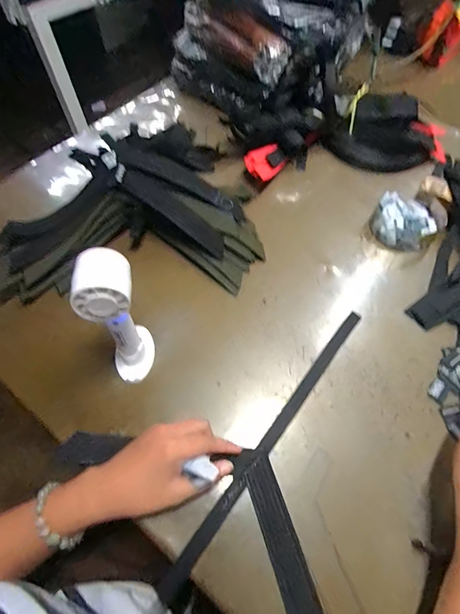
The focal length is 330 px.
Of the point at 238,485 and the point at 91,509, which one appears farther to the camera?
the point at 238,485

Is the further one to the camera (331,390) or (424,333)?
(424,333)

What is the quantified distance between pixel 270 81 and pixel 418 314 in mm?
471

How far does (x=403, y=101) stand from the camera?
0.578 m

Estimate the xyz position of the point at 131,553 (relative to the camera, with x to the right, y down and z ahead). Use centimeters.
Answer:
(-12.2, 30.7, 40.5)

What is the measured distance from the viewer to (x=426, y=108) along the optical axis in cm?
61.0

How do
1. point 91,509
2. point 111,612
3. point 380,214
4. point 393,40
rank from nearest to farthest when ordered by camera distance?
point 91,509 < point 111,612 < point 380,214 < point 393,40

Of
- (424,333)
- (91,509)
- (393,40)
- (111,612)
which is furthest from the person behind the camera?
(393,40)

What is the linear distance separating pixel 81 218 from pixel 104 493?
0.363 meters

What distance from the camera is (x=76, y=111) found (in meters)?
1.196

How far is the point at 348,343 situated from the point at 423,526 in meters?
0.200

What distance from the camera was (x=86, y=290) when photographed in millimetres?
278

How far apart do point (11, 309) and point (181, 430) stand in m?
0.315

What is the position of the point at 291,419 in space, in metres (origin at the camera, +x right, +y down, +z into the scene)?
(0.070, 0.128, 0.372)

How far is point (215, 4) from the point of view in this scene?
0.587m

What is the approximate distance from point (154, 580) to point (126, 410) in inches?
7.98

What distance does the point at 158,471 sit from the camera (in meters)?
0.301

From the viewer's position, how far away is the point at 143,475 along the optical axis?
0.300m

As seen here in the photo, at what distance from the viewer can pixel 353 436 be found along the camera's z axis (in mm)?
364

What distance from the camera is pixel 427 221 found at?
505 mm

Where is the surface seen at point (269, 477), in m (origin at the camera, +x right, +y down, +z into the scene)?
(0.042, 0.180, 0.343)

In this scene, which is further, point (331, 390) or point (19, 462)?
point (19, 462)

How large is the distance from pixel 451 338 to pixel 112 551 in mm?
505
